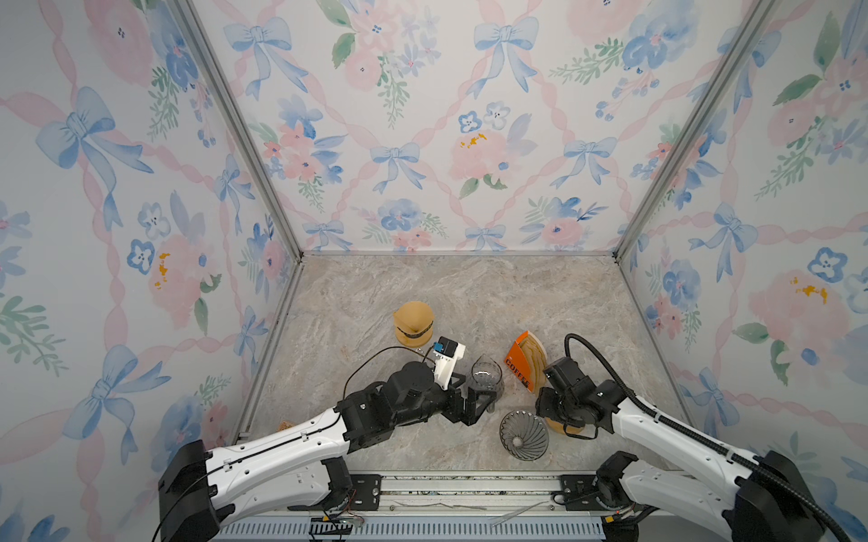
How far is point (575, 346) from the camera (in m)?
1.006
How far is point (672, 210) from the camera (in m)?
1.007
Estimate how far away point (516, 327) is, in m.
1.052
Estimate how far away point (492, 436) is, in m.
0.837
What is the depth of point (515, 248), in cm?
128.2
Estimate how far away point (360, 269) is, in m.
1.198
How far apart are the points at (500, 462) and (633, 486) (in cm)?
28.1
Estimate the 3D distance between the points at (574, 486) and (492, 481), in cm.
18.5
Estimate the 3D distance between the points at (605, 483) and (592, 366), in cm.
36.1
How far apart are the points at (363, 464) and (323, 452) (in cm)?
34.6
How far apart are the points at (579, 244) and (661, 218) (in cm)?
26.7
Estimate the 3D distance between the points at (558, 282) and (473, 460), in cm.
65.9
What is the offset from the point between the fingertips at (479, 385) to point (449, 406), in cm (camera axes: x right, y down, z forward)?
-6.5, 1.5, -8.0
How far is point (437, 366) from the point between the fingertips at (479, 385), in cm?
12.3
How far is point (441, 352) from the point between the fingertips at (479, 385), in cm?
13.4
